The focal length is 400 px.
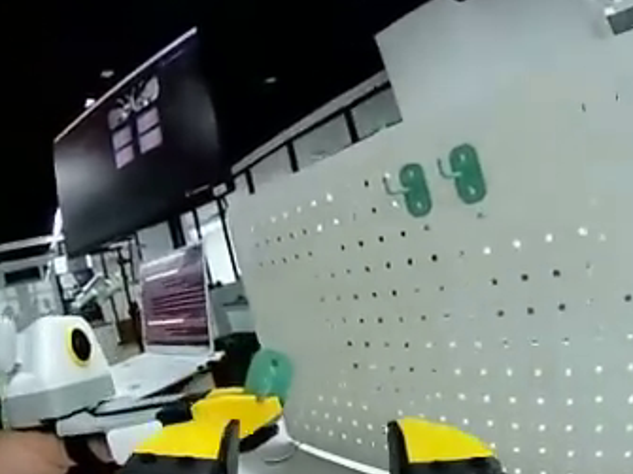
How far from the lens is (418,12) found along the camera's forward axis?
8.897 ft

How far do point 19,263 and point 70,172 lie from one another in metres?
5.09

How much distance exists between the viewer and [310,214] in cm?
42.7

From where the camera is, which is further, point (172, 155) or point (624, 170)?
point (172, 155)

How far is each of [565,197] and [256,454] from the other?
54.4 cm

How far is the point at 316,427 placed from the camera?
1.629ft

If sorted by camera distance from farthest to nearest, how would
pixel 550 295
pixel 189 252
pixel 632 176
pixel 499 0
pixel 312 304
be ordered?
pixel 499 0 > pixel 189 252 > pixel 312 304 > pixel 550 295 > pixel 632 176

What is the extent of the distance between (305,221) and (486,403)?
262 millimetres

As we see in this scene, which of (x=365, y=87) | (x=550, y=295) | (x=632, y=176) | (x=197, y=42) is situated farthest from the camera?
(x=365, y=87)

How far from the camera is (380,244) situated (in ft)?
1.19

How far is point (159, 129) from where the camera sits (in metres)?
0.75

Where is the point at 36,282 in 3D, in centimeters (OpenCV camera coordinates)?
(-387.3, 63.7, 455.1)

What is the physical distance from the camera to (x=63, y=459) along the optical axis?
17.1 centimetres

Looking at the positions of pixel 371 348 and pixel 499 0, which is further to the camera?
pixel 499 0

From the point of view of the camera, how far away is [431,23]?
267.1 cm

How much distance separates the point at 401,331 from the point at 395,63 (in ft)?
9.92

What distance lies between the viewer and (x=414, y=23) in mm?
2760

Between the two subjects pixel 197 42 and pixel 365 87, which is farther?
pixel 365 87

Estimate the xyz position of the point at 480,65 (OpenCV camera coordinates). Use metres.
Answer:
(1.180, -1.224, 2.502)

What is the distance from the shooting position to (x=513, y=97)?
0.805 ft

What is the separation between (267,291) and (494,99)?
36.7 cm

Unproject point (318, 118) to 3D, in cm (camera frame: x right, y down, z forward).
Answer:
(2.6, -132.7, 433.2)

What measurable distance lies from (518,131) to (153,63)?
756 millimetres
